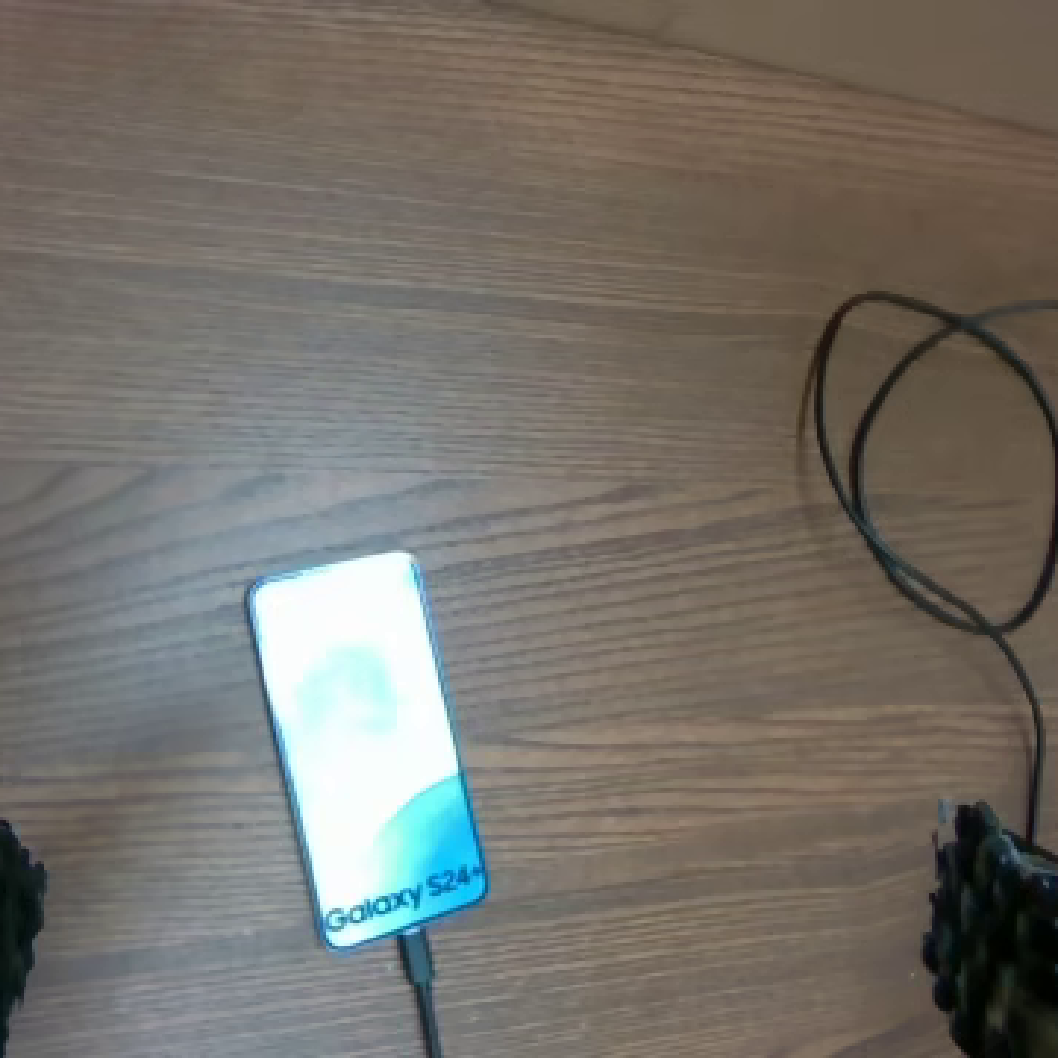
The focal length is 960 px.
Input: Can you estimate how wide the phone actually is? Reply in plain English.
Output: About 76mm.
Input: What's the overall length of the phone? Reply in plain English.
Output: Approximately 159mm.
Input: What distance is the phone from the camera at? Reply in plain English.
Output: The camera is 412mm from the phone.
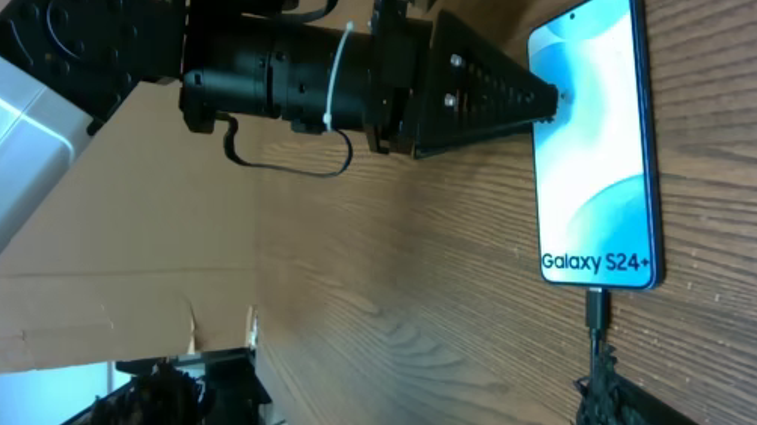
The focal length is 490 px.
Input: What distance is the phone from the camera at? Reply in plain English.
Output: The camera is 265mm from the phone.
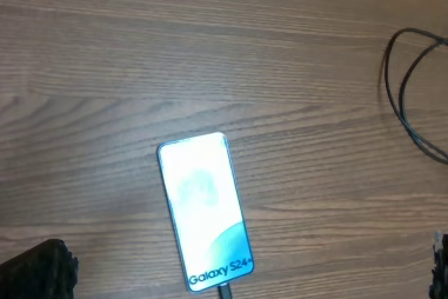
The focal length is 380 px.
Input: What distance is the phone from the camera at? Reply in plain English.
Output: The camera is 412mm from the phone.
